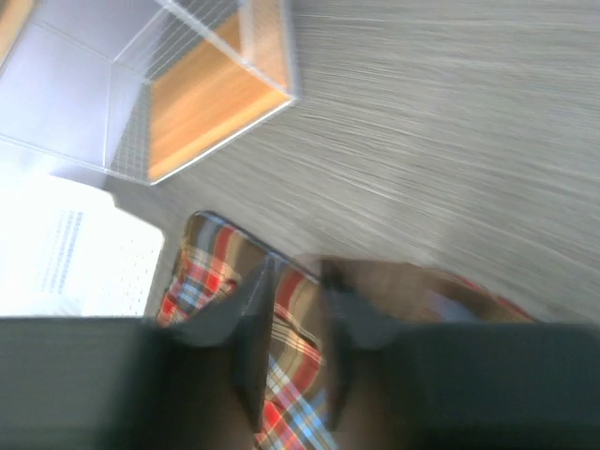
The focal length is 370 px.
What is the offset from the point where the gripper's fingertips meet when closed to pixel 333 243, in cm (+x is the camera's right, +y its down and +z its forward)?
(3.4, 0.1, 21.6)

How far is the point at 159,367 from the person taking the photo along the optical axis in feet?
0.126

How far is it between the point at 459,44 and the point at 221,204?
0.322 metres

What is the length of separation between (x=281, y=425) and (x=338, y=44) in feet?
1.314

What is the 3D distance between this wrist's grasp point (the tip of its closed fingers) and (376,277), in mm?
196

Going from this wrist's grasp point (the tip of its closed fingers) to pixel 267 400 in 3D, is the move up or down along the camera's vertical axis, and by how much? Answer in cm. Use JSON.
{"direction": "down", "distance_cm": 15.6}

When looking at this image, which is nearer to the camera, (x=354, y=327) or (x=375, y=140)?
(x=354, y=327)

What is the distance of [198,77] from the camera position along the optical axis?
1.779 feet

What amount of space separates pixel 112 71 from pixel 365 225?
57.9 cm

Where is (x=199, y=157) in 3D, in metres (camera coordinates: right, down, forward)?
(-0.145, -0.095, 0.522)

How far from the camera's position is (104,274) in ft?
2.038

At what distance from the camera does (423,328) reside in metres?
0.034

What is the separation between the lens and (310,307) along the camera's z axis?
350mm

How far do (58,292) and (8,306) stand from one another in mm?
76

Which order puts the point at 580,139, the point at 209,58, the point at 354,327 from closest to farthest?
the point at 354,327 → the point at 580,139 → the point at 209,58

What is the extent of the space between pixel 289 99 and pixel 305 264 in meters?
0.195

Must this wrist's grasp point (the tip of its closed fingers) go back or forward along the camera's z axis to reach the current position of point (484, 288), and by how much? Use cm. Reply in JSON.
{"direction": "forward", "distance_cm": 12.6}

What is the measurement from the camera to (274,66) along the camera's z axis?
1.444 feet

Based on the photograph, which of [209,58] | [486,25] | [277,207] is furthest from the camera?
[209,58]

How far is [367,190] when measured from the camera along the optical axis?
0.352m

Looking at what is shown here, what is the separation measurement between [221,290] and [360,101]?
0.877 feet

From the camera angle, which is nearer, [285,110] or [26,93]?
[285,110]

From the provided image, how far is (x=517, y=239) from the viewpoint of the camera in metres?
0.269

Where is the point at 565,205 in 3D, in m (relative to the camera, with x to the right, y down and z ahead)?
(0.185, -0.013, 0.254)

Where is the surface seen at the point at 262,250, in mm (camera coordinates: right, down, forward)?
(-43, 29, 407)

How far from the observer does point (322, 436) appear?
0.316 m

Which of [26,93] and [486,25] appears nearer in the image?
[486,25]
